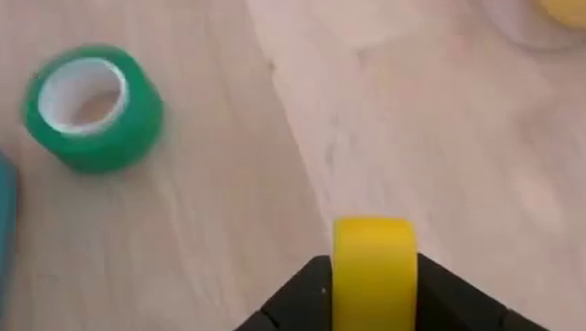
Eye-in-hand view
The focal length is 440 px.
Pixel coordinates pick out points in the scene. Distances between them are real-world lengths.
Judging from the image, how far is point [98, 202] from point [165, 10]?
~12.5 cm
how about point [165, 10], is it farther than 40 cm from the camera
True or false?
false
How far is the yellow tape roll at [374, 305] from me, looking through this camera?
~8.5 cm
Camera distance of point [279, 53]?
~25.6 cm
Please give distance of the yellow tape roll at [374, 305] from point [279, 53].
~19.5 cm
